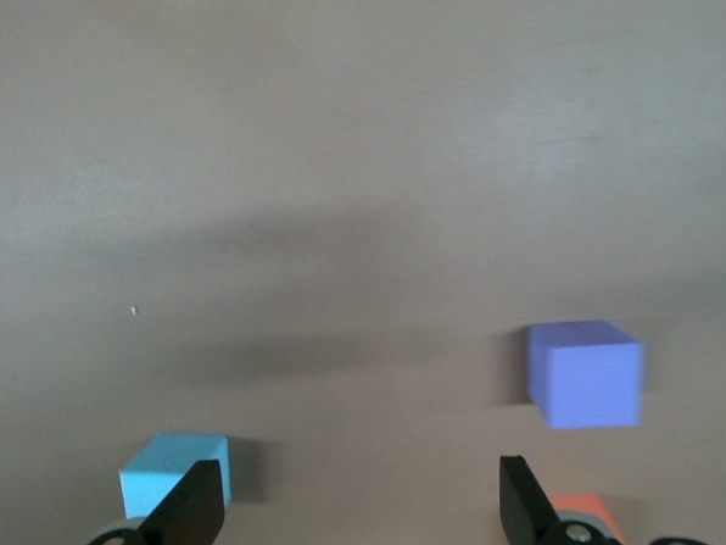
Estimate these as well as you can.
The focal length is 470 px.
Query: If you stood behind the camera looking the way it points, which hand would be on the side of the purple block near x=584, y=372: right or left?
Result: Right
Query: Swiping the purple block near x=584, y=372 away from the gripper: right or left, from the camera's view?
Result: Right
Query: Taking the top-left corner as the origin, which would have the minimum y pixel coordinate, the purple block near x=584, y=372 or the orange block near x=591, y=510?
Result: The purple block
